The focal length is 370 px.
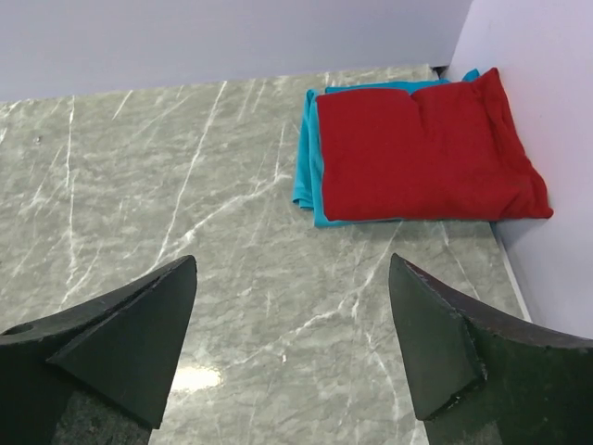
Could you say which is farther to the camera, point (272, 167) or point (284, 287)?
point (272, 167)

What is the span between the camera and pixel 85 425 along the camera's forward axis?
0.077 m

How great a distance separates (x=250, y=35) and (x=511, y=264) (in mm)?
470

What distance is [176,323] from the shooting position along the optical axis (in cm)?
12.7

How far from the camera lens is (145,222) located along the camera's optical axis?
0.457 meters

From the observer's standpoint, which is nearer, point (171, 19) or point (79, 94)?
point (171, 19)

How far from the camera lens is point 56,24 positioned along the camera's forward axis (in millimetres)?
481

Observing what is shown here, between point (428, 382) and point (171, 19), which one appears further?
point (171, 19)

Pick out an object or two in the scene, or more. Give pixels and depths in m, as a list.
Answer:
- folded teal t-shirt (302, 167): 0.471 m
- folded red t-shirt (422, 153): 0.407 m

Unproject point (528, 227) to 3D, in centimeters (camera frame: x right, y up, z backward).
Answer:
(26.2, -0.8, -42.1)

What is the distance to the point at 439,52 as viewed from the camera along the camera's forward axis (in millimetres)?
570

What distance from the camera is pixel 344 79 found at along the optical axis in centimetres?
57.1

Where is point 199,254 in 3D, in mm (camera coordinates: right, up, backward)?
(-124, -40, -435)

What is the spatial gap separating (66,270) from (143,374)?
405mm

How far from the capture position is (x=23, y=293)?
417 mm

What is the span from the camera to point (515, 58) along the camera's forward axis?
0.417 meters

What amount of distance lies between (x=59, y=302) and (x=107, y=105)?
311mm
